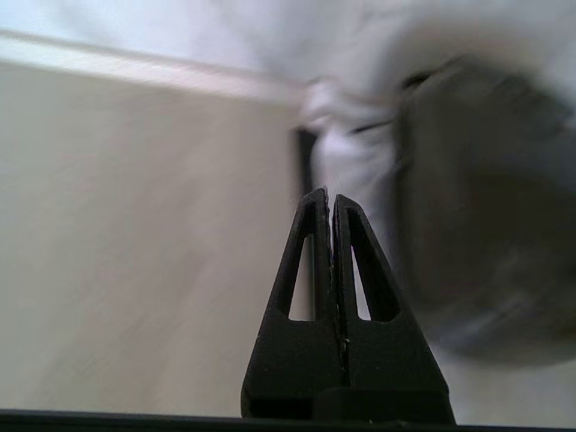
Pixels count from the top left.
Which one is farther, camera-wise: the spot at (94,346) or the spot at (268,56)? Answer in JSON.
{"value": "spot at (268,56)"}
How far from the spot at (94,346) is the spot at (268,56) in centimetres? Answer in JSON.
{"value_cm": 51.8}
Please identify which of the spot at (110,120) and the spot at (271,90) is nearest the camera. Answer in JSON.
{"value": "spot at (110,120)"}
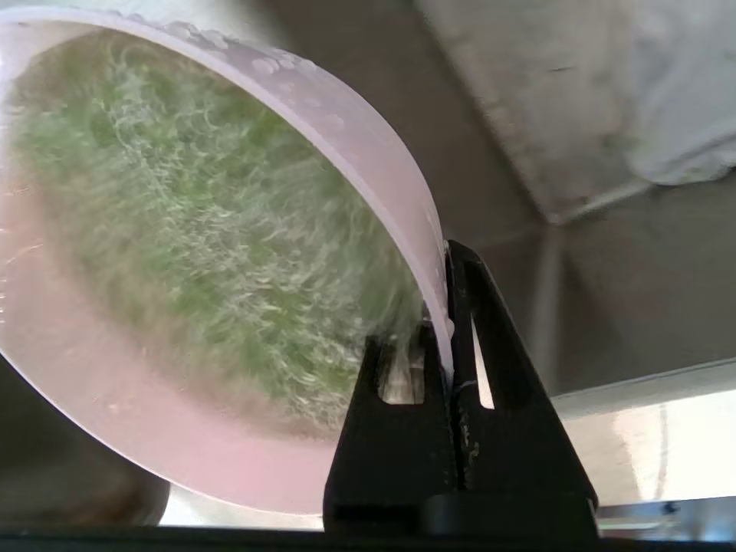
Which one is farther, camera-wise: the spot at (651,293) or the spot at (4,185)? Answer in JSON.
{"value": "spot at (651,293)"}
How far from the spot at (651,293) is the spot at (17,328) in centimetres? Answer in JSON.
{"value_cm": 35.7}
Please identify which of the spot at (697,55) and the spot at (17,328) is nearest the camera. Answer in JSON.
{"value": "spot at (17,328)"}
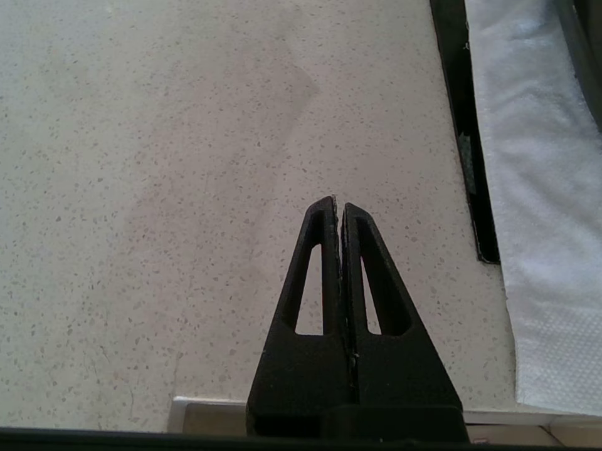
Which one is farther, camera-wise: the spot at (557,22) or the spot at (118,227)? Answer in JSON.
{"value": "spot at (557,22)"}
How far from the spot at (529,205) is the spot at (205,133) in centimetres? Answer in JSON.
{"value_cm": 27.7}
Please identify which of the spot at (220,356) and the spot at (529,205) is nearest the camera. Answer in JSON.
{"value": "spot at (220,356)"}
